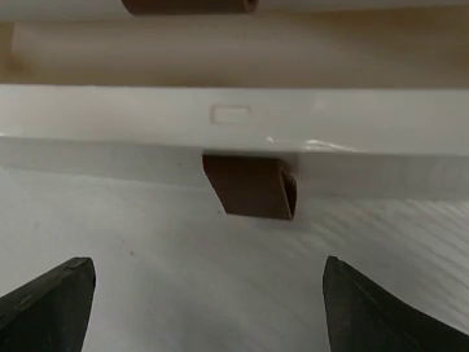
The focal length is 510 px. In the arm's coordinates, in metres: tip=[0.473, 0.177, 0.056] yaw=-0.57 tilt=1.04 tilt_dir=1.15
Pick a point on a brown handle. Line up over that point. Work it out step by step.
Brown handle: pixel (250, 185)
Going straight down, the gripper lands at: (234, 275)
Error right in the image ≈ 0.016 m
Error up in the image ≈ 0.022 m
Image right, in the arm's axes = (cos(yaw), sin(yaw)) = (cos(-0.57), sin(-0.57)) = (0.842, -0.540)
Image up, in the arm's axes = (-sin(yaw), cos(yaw)) = (0.540, 0.842)
Move = error right × image right + error up × image up = 0.016 × (0.842, -0.540) + 0.022 × (0.540, 0.842) = (0.025, 0.010) m
New position = tip + move = (0.473, 0.177) + (0.025, 0.010) = (0.498, 0.187) m
Length of the move = √(0.025² + 0.010²) = 0.027 m
Lined up before the move (within 0.02 m)? 0.027 ≥ 0.02, so no
